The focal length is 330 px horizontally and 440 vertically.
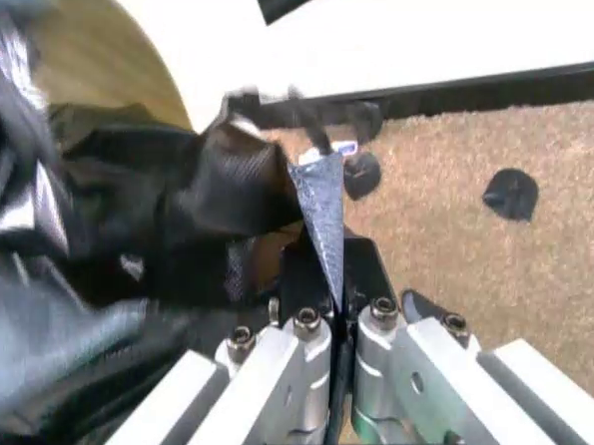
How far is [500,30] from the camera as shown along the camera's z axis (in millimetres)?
428

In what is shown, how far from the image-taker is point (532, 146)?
478mm

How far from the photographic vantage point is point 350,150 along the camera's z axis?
58.5 centimetres

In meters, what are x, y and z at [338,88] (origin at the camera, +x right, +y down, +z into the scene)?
(0.072, -0.175, 0.562)

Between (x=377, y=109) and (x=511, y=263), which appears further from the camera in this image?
(x=377, y=109)

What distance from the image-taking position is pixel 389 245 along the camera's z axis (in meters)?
0.497

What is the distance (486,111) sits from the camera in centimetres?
52.0

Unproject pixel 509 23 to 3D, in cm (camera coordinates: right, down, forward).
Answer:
(27.3, -19.2, 42.0)

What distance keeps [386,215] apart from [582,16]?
0.968ft

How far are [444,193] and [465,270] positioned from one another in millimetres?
99

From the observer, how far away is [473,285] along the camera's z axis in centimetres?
43.8

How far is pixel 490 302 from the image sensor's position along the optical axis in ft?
1.391

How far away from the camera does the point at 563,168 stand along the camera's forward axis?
45.3 centimetres

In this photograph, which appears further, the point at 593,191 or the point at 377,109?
the point at 377,109

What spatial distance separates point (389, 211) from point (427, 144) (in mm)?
109

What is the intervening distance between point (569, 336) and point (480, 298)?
0.094 meters
